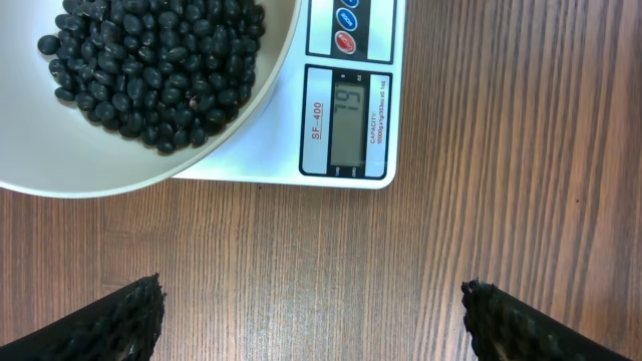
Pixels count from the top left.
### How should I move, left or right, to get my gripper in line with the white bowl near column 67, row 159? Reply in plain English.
The white bowl near column 67, row 159 lies to the gripper's left.

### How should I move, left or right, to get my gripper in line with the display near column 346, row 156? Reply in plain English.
The display near column 346, row 156 lies to the gripper's right.

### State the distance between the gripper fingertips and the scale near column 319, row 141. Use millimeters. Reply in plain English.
Straight-line range from the fingertips to the scale near column 319, row 141: 120 millimeters.

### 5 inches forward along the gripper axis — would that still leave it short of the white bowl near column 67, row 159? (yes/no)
No

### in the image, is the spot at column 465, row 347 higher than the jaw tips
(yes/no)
No.

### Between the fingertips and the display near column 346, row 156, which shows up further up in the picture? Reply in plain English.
The display near column 346, row 156 is further up in the picture.

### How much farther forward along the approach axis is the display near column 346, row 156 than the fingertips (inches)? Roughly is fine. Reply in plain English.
The display near column 346, row 156 lies ahead of the gripper tips, along the gripper axis, by 5 inches.

